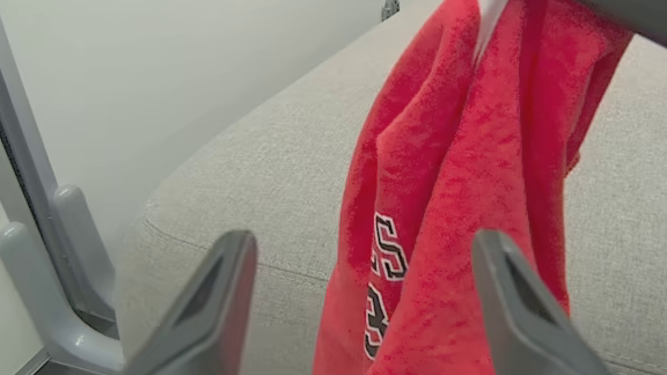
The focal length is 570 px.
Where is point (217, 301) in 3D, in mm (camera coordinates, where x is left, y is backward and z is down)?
(18, -88, 18)

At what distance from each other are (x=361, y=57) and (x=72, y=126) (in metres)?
0.343

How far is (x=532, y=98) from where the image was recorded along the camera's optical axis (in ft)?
0.563

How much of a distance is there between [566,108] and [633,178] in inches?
9.65

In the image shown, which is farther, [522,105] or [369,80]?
[369,80]

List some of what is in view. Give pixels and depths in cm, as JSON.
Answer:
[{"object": "red garment", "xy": [453, 191], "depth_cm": 16.0}]

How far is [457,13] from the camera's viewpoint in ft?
0.538

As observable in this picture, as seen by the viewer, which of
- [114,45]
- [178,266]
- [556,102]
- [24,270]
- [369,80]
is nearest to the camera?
[556,102]

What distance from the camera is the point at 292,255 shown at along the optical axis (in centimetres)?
37.5

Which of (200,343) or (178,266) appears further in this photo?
(178,266)

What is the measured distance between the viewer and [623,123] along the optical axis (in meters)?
0.436

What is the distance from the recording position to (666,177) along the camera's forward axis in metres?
0.369

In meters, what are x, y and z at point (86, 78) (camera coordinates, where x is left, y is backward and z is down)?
(0.284, -0.680, -0.126)

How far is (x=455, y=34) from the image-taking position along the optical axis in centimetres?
16.2

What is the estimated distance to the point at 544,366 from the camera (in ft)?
0.222

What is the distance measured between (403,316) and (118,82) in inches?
25.64

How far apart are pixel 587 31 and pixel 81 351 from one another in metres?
0.680

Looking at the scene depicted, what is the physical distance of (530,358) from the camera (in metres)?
0.070
